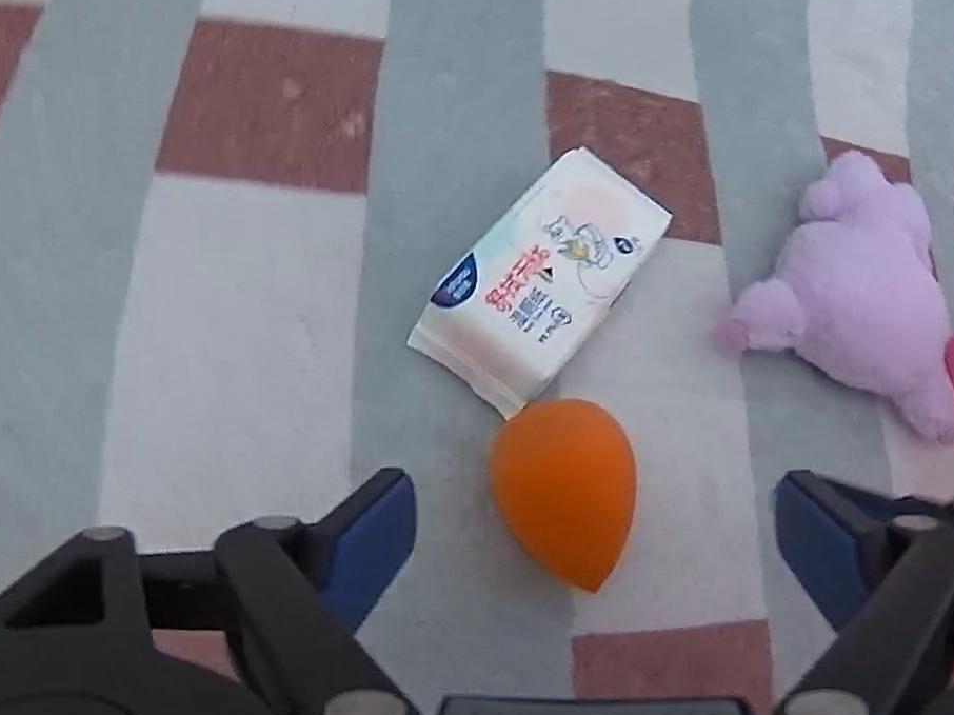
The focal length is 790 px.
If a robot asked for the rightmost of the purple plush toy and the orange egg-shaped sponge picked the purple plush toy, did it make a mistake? No.
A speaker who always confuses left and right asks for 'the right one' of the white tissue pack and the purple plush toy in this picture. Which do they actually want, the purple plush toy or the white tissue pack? The white tissue pack.
